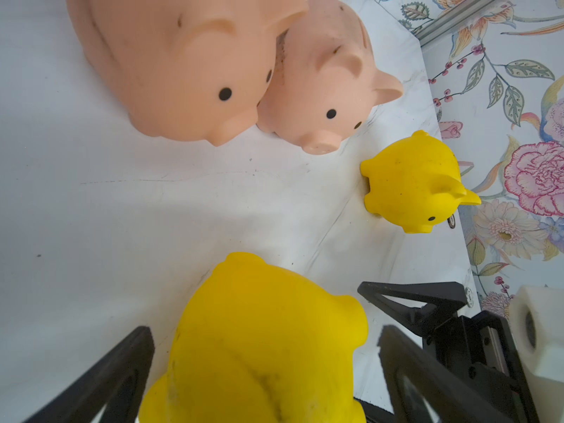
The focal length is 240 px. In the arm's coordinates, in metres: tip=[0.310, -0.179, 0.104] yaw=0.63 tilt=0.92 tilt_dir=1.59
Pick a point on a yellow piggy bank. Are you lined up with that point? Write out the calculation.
Yellow piggy bank: pixel (417, 194)
Spot straight below the gripper: (188, 309)
Gap right in the image ≈ 0.232 m
Gap up in the image ≈ 0.102 m
Image right, in the arm's axes = (cos(yaw), sin(yaw)) = (cos(0.63), sin(0.63)) = (0.808, 0.589)
Image up, in the arm's axes = (-sin(yaw), cos(yaw)) = (-0.589, 0.808)
Move = gap right × image right + gap up × image up = 0.232 × (0.808, 0.589) + 0.102 × (-0.589, 0.808) = (0.127, 0.219) m
Goal = tip + move = (0.310, -0.179) + (0.127, 0.219) = (0.437, 0.040) m
Distance to move = √(0.127² + 0.219²) = 0.253 m
Lined up (within 0.02 m)? 0.253 ≥ 0.02, so no
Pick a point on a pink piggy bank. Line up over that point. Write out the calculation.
Pink piggy bank: pixel (328, 87)
Spot straight below the gripper: (188, 309)
Gap right in the image ≈ 0.061 m
Gap up in the image ≈ 0.145 m
Image right, in the arm's axes = (cos(yaw), sin(yaw)) = (cos(0.63), sin(0.63)) = (0.808, 0.589)
Image up, in the arm's axes = (-sin(yaw), cos(yaw)) = (-0.589, 0.808)
Move = gap right × image right + gap up × image up = 0.061 × (0.808, 0.589) + 0.145 × (-0.589, 0.808) = (-0.036, 0.153) m
Goal = tip + move = (0.310, -0.179) + (-0.036, 0.153) = (0.274, -0.026) m
Distance to move = √((-0.036)² + 0.153²) = 0.157 m
Lined up to begin with (within 0.02 m)? 0.157 ≥ 0.02, so no
